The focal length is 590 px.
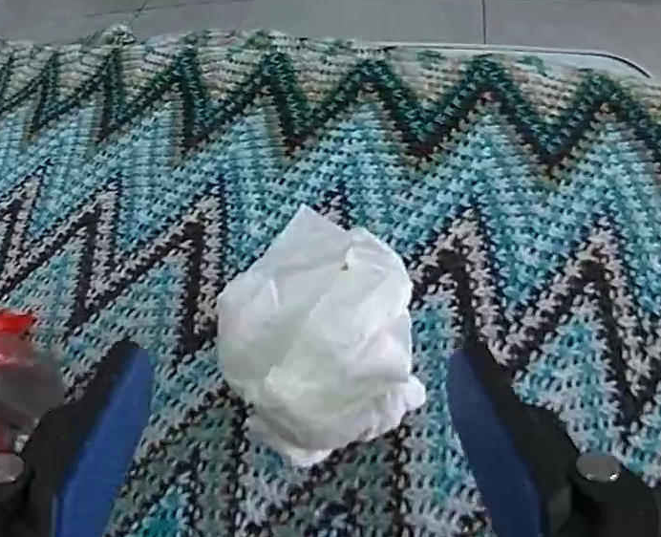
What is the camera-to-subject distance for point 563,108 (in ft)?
0.657

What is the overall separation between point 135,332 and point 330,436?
79 millimetres

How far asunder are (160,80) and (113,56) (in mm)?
38

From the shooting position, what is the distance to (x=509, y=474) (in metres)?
0.087

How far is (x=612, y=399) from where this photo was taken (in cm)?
14.4

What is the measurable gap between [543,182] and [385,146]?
0.056 meters

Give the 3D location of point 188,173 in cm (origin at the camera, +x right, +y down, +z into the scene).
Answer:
(-5.3, -3.5, 21.2)

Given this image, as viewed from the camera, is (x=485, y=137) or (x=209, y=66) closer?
(x=485, y=137)

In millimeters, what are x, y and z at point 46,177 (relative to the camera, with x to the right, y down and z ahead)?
(-121, -37, 227)

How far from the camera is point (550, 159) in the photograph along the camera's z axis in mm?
190

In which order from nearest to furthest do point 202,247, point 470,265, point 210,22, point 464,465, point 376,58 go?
1. point 464,465
2. point 470,265
3. point 202,247
4. point 376,58
5. point 210,22

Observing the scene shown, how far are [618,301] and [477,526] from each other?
0.249 feet

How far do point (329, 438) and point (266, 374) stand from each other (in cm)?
2.1

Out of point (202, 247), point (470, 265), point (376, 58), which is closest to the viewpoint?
point (470, 265)

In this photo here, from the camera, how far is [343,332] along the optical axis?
0.447ft

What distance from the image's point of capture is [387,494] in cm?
14.2

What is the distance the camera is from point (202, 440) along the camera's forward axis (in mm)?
157

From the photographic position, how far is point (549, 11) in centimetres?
98.8

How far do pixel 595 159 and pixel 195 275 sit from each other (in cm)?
14.2

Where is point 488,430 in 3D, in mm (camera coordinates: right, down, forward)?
(28, 29, 99)

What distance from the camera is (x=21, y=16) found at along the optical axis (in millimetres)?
1388

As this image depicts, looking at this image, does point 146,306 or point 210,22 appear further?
point 210,22

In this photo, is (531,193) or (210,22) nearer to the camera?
(531,193)
